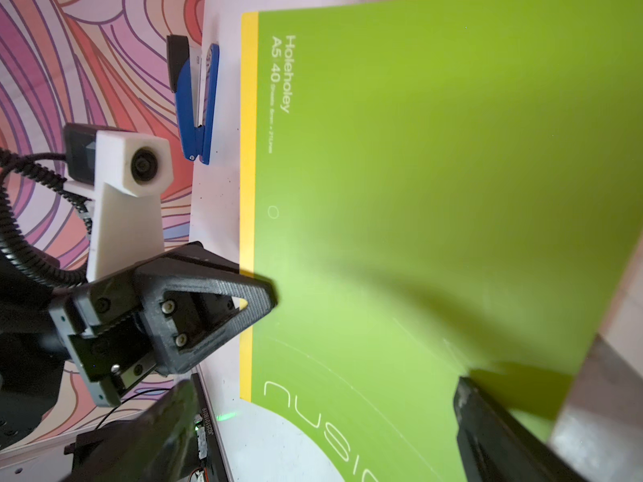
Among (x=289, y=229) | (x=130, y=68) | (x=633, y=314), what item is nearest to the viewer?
(x=633, y=314)

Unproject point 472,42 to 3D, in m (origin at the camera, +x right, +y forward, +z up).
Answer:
(0.048, 0.083, 0.058)

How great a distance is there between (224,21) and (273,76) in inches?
13.01

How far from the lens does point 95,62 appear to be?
1.464 ft

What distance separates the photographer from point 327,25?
4.38 inches

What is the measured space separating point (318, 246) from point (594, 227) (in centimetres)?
10.2

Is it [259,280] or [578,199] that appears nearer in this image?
[578,199]

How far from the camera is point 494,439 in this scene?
72 mm

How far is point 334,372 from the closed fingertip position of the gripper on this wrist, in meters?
0.058

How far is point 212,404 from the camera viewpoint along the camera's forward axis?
39.1 cm

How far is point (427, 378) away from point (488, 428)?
35 mm

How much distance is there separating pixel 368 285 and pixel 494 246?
0.180 ft

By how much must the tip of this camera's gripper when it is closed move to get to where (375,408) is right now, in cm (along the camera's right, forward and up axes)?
(2.3, 3.6, -2.6)

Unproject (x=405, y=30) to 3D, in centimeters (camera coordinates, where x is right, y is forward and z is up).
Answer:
(3.0, 9.6, 7.1)

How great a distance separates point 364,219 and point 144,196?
0.151 metres

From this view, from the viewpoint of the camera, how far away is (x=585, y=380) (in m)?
0.073

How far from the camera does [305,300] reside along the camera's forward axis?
152mm

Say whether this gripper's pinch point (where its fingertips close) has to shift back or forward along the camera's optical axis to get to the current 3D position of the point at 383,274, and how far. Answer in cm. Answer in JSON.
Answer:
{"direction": "forward", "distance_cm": 2.5}

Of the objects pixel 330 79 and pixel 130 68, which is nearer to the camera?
pixel 330 79

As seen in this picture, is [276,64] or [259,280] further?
[259,280]

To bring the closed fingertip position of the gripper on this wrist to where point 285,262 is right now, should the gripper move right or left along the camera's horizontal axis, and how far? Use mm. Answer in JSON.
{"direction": "left", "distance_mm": 24}

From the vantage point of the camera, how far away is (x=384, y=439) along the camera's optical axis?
12.7 centimetres

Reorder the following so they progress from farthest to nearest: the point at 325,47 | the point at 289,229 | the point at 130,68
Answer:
the point at 130,68
the point at 289,229
the point at 325,47

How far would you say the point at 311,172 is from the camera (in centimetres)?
13.2

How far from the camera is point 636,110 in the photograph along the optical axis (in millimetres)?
62

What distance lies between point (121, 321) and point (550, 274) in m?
0.218

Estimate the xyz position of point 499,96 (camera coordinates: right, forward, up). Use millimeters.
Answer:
(54, 80, 41)
